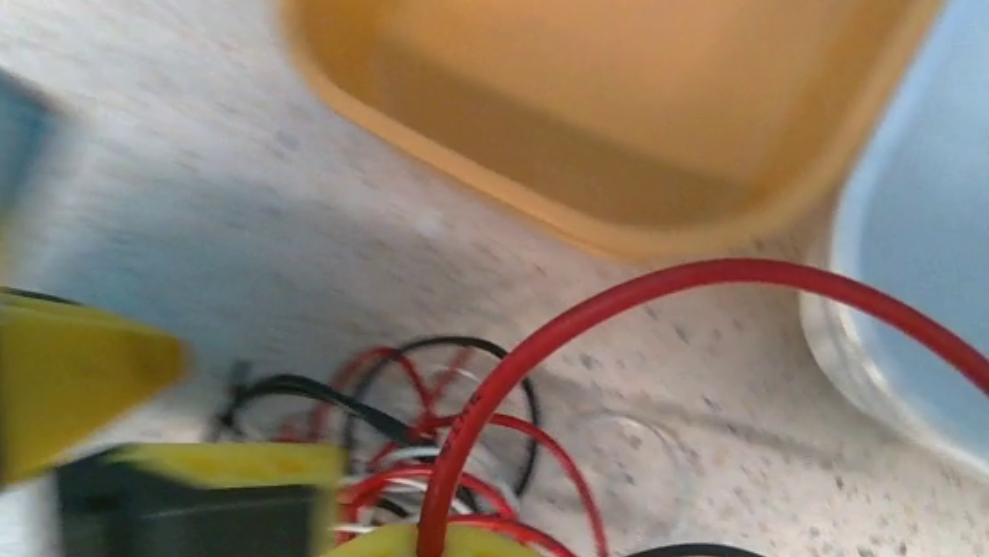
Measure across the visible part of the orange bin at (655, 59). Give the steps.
Real size: about 15.0 cm
Edge pixels: (299, 64), (904, 64)
Apparent size = 904 - 299 = 605 px
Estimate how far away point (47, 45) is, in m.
0.29
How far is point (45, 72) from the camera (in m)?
0.29
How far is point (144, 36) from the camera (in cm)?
28.2
